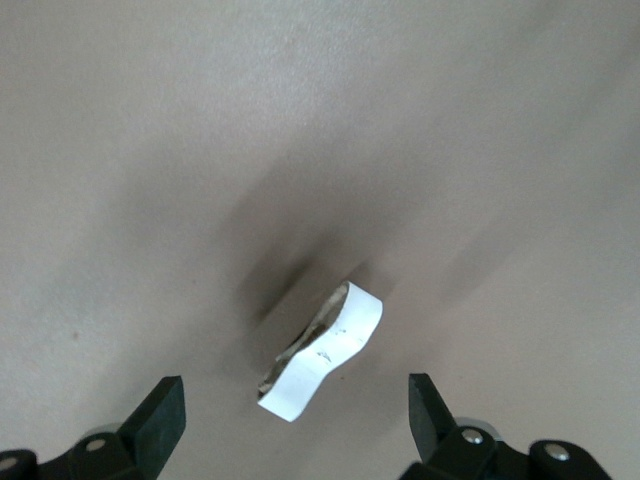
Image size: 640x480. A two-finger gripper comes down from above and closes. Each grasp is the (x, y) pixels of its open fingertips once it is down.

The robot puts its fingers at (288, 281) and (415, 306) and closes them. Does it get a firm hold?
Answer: Yes

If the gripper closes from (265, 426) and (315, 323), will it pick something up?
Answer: No

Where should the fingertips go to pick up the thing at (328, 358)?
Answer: [[280, 321], [349, 364]]

